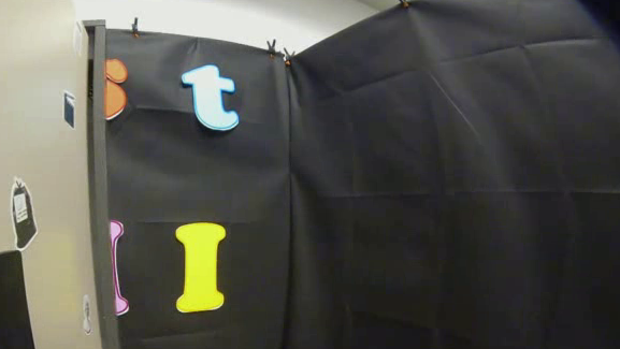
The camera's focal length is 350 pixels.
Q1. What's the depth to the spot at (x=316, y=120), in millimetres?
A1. 1187

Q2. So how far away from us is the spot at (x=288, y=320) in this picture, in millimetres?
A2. 1088

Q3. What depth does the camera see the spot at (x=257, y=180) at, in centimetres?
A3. 112.3

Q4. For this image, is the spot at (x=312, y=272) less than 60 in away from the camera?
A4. yes

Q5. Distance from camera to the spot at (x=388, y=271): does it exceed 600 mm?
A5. yes

